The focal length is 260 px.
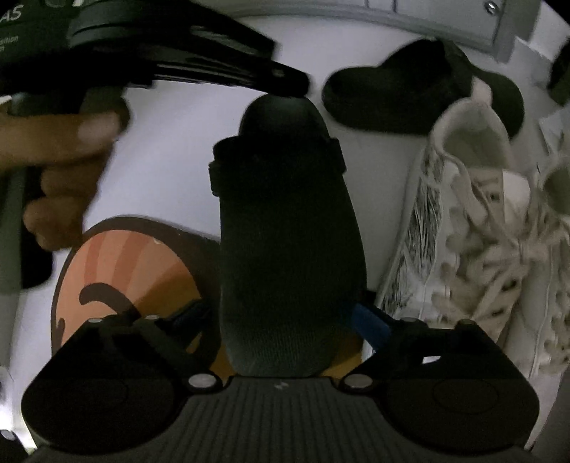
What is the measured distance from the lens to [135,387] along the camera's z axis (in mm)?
50

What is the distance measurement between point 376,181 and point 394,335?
204mm

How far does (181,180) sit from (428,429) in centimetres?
32.6

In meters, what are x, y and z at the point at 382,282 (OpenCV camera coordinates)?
(0.087, 0.034, 0.215)

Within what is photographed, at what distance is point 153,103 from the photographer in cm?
38.3

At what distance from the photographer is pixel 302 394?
0.175 feet

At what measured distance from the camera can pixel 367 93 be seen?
0.254 metres

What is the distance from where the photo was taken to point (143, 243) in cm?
28.1

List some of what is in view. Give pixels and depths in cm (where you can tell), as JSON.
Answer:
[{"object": "black clog", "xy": [398, 89], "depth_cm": 24.7}, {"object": "grey baseboard", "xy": [445, 25]}, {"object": "orange round mat", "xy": [124, 267], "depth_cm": 27.7}, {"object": "black slipper", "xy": [288, 232]}]

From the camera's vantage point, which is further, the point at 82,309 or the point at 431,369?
the point at 82,309

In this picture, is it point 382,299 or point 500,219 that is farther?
point 382,299

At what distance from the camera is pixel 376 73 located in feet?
0.840

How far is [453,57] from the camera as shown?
179 millimetres

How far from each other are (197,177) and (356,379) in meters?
0.292

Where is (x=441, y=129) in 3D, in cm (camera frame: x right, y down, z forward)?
(12.8, -9.0, 16.9)

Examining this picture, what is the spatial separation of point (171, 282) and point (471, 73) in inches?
15.28

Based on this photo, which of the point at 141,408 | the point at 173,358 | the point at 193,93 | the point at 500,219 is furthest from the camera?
the point at 193,93

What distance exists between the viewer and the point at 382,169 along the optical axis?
0.843 ft
